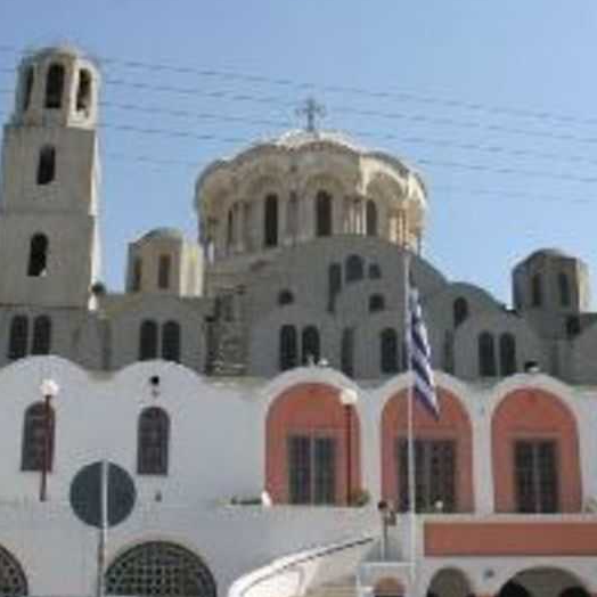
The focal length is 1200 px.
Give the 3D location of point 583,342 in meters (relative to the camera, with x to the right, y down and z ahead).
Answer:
(9.75, 1.50, 40.84)

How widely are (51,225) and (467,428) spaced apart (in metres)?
15.5

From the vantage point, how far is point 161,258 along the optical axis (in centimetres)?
4696

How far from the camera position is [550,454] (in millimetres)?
35368

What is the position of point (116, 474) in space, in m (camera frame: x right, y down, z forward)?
(-1.70, 1.65, 11.30)

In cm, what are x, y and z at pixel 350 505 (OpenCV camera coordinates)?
(141, 562, 3266)

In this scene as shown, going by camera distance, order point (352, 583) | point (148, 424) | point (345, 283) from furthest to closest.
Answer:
1. point (345, 283)
2. point (148, 424)
3. point (352, 583)

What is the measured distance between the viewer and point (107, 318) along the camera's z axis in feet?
131

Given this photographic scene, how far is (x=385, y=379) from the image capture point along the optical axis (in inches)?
1468

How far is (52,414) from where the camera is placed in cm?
3408

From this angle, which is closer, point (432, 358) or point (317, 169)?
point (432, 358)

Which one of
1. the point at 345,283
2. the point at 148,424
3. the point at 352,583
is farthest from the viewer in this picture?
the point at 345,283

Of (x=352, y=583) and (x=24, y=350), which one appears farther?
(x=24, y=350)

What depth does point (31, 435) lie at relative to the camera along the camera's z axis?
1339 inches

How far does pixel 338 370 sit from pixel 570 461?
26.0 ft

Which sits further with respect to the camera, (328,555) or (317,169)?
(317,169)

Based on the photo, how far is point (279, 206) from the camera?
4835 cm

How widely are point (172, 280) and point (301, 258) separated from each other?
6.01 meters

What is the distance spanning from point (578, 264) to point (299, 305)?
12.8 m

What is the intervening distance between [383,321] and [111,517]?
28743mm

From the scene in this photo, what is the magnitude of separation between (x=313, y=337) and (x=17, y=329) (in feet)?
31.4

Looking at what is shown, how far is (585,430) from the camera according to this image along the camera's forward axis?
1398 inches

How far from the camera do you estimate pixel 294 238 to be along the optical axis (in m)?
47.3
